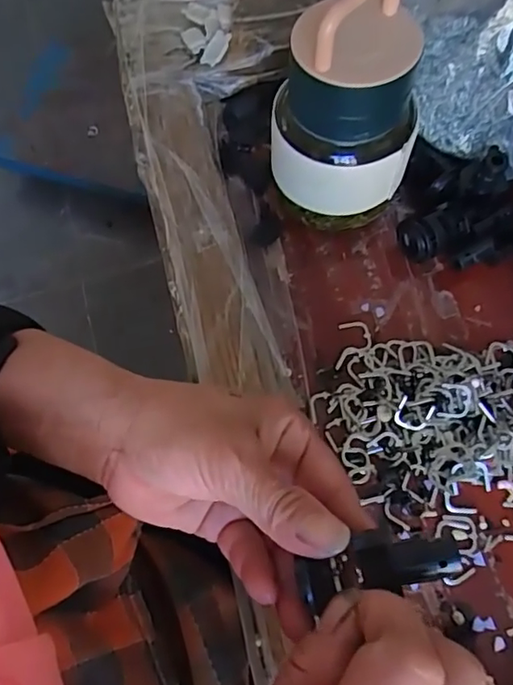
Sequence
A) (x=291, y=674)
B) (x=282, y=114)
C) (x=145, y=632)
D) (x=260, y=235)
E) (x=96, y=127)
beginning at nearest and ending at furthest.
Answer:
(x=291, y=674)
(x=145, y=632)
(x=282, y=114)
(x=260, y=235)
(x=96, y=127)

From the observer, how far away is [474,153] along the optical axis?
0.341 metres

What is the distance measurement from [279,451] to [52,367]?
99 millimetres

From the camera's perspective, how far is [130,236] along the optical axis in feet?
3.838

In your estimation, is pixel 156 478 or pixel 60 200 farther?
pixel 60 200

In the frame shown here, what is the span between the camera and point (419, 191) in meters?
0.350

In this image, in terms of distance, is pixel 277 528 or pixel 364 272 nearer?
pixel 277 528

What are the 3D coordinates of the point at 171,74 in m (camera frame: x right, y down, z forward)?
(-0.058, -0.181, 0.377)

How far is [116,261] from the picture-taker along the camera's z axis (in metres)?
1.199

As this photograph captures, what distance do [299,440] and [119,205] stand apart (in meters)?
1.027

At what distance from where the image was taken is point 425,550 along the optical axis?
189 mm

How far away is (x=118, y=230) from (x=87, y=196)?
102 millimetres

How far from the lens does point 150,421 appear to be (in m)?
0.205

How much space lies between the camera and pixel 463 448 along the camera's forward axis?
0.302 m

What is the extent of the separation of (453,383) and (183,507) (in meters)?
0.164

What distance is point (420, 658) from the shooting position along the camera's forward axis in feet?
0.478

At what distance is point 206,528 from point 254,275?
15.8 cm

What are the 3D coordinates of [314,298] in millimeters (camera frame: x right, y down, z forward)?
(34, -26, 338)

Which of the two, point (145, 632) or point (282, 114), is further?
point (282, 114)

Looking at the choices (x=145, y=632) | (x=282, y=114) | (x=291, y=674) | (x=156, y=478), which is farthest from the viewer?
(x=282, y=114)

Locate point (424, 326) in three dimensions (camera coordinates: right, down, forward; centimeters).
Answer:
(9.7, -0.9, 33.2)

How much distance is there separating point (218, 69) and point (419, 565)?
328 mm

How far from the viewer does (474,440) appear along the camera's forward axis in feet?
0.993
